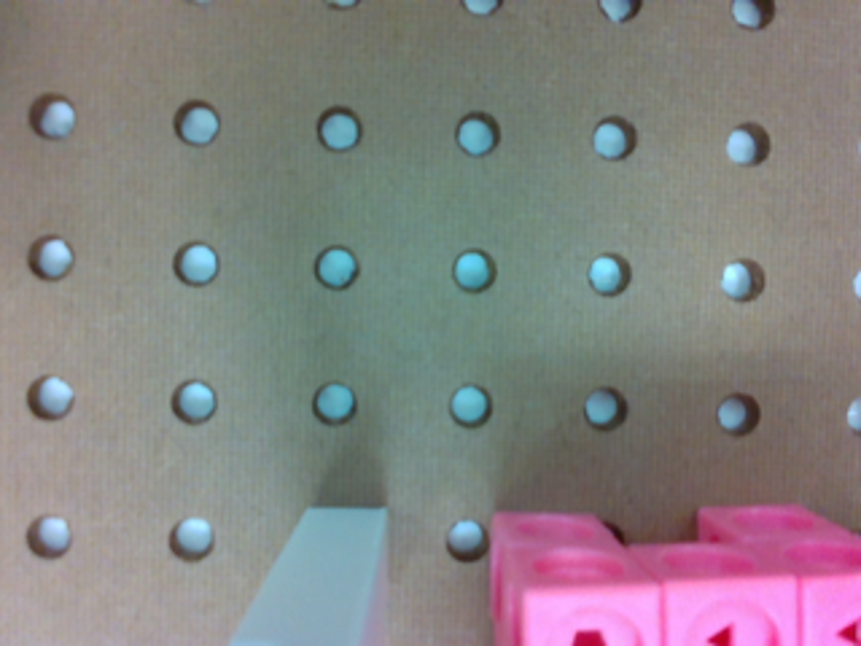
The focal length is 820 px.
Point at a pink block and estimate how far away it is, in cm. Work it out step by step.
Pixel: (727, 598)
Endpoints: (663, 594), (795, 594)
Span in the image = 795 - 663 = 132 px
Real span ≈ 1.9 cm
Distance = focal length * real span / span in the image = 820 * 1.9 / 132 = 11.8 cm
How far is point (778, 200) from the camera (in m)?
0.156
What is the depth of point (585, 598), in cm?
11.7
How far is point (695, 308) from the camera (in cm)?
15.6
